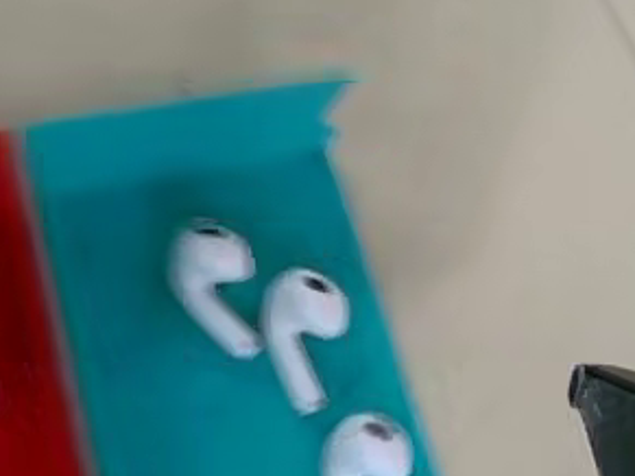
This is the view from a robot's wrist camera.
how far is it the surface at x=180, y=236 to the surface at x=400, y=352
~62 millimeters

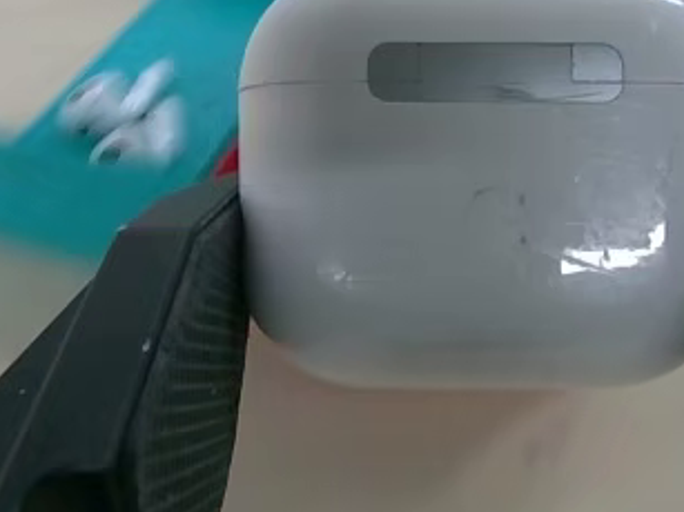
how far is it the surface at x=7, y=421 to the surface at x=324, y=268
~34 millimeters

